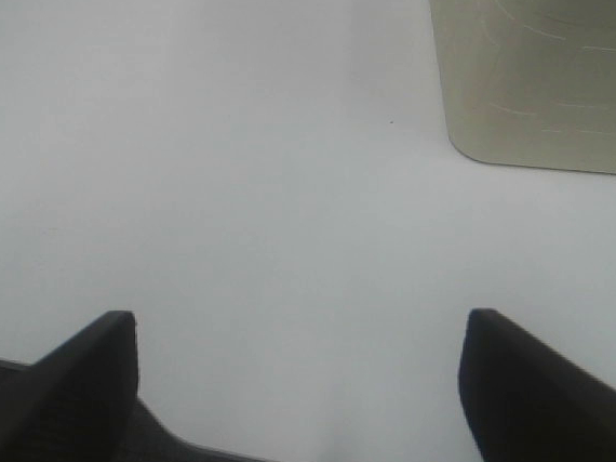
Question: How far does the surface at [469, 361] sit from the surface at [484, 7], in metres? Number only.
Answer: 0.294

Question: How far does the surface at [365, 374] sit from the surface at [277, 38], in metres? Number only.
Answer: 0.308

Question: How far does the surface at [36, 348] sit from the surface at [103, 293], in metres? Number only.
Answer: 0.048

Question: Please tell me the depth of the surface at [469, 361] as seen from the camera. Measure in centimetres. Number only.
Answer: 11.9

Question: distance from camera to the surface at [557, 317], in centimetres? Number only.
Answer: 35.8

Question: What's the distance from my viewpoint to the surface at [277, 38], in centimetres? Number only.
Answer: 48.3

